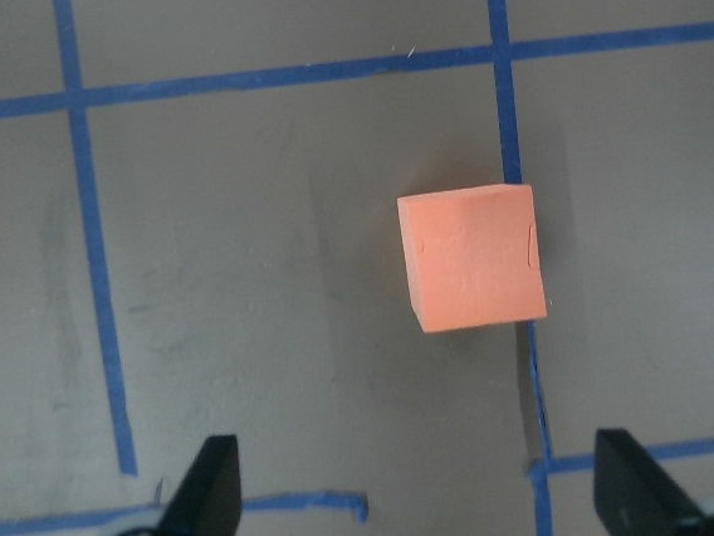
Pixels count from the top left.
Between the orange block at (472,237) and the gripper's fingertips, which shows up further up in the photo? the orange block at (472,237)
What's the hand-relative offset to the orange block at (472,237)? right 3.4 cm, up 4.6 cm, forward 11.3 cm
